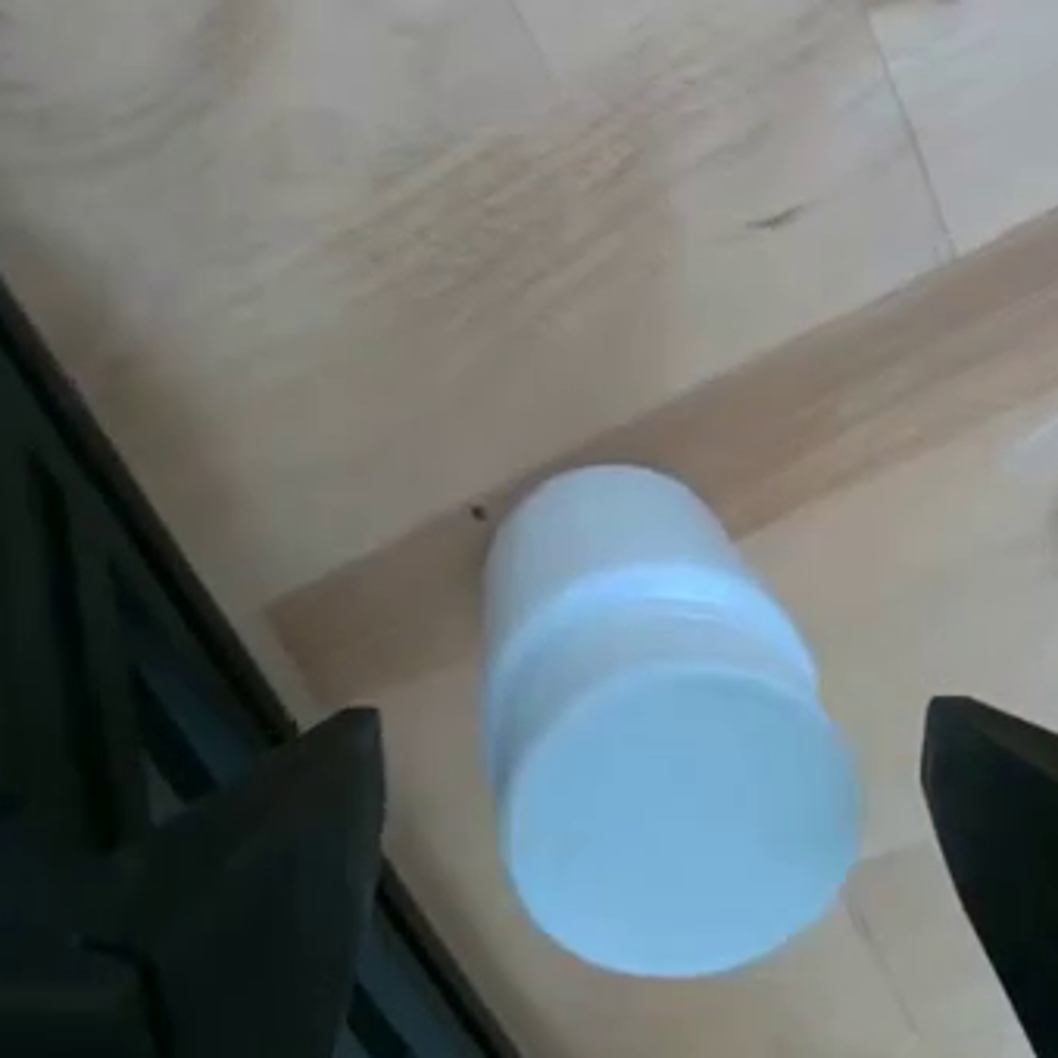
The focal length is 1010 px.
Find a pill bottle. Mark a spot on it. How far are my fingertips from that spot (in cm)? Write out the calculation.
Where the fingertips would meet: pixel (647, 734), depth: about 11.0 cm
Pill bottle: pixel (660, 734), depth: about 10.2 cm
Ahead = object depth - fingertip depth = 10.2 - 11.0 = -0.8 cm
Right of the fingertips: about 0.1 cm
Down from the fingertips: about -0.1 cm
Total distance = sqrt(ahead^2 + right^2 + down^2) = sqrt((-0.8)^2 + 0.1^2 + (-0.1)^2) = 0.8 cm
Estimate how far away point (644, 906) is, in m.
0.106
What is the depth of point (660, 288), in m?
0.155
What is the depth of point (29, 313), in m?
0.150
